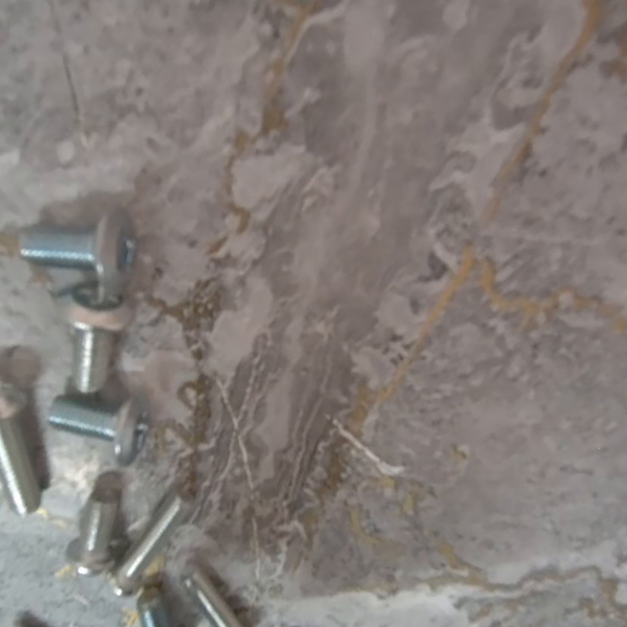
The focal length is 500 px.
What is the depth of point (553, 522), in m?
0.102
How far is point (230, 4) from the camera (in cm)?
6.9
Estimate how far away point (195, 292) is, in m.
0.083
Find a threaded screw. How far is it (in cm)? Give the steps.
Location: (78, 414)
Endpoints: (63, 394), (145, 439)
Apparent size = √((145 − 63)² + (439 − 394)²) = 94 px
Physical size ≈ 1.6 cm
Distance from the camera = focal length × physical size ÷ apparent size = 500 × 1.6 ÷ 94 = 8.5 cm
